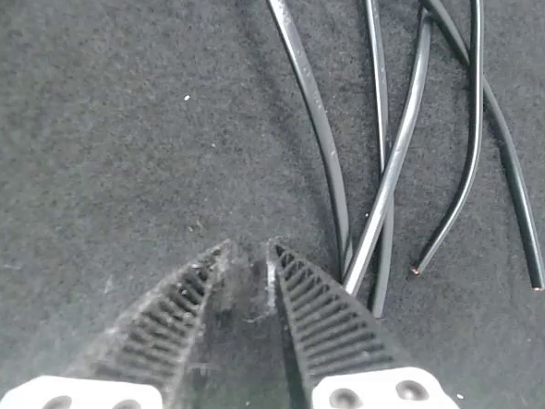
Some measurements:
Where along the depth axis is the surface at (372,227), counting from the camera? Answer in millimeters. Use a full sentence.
The surface at (372,227) is at a depth of 140 mm.
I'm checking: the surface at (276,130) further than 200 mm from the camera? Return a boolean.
False
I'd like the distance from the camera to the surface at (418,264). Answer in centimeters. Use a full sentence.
From the lens, the surface at (418,264) is about 14.9 cm away.
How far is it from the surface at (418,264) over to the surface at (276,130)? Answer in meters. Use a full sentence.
The direct distance between the surface at (418,264) and the surface at (276,130) works out to 0.069 m.
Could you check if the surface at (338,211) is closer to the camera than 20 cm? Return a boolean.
True
